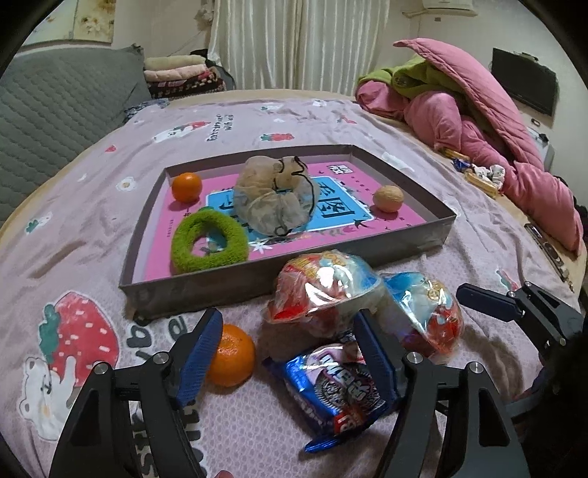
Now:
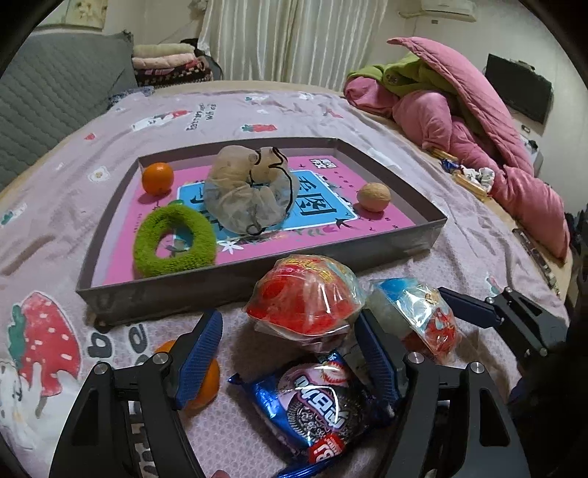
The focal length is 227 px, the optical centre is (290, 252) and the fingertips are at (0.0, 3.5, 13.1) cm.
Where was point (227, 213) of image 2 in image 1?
[256, 217]
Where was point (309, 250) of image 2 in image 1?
[330, 247]
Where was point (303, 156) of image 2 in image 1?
[321, 163]
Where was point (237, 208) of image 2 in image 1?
[265, 212]
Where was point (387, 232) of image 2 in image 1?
[400, 229]
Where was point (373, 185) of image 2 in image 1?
[387, 188]
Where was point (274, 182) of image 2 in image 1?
[297, 188]
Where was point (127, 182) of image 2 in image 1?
[157, 191]
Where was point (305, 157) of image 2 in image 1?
[323, 164]
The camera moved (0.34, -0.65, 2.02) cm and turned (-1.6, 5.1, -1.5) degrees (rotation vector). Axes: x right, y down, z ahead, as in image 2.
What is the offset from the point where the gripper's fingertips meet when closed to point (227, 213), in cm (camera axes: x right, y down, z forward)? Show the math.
Match in image 1: (256, 217)
Lens distortion: small
Corrected for the turn = (256, 217) rotated by (1.6, -5.1, 1.5) degrees = (236, 209)
Parallax in x = 236 − 227 = 9 px, too small to triangulate
Estimated depth ≈ 17.3 cm
Right of the camera ≈ -5.0 cm
Down from the camera ≈ -3.1 cm
Offset = (right, down, depth) − fingertips = (-5.0, -3.1, 17.3) − (0.0, 3.5, 13.1) = (-5.0, -6.6, 4.2) cm
Would the fingertips close on that exact spot? no
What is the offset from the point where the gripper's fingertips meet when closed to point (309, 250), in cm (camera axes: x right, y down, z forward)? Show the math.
Match in image 1: (330, 247)
Lens distortion: small
Corrected for the turn = (330, 247) rotated by (1.6, -5.1, 1.5) degrees = (310, 242)
Parallax in y = 242 − 250 = -8 px, too small to triangulate
Estimated depth ≈ 13.3 cm
Right of the camera = (x − centre x) × depth / focal length = (309 − 290) × 13.3 / 227 = 1.1 cm
Down from the camera = (y − centre y) × depth / focal length = (250 − 252) × 13.3 / 227 = -0.1 cm
Offset = (right, down, depth) − fingertips = (1.1, -0.1, 13.3) − (0.0, 3.5, 13.1) = (1.1, -3.6, 0.2) cm
Would the fingertips close on that exact spot? no
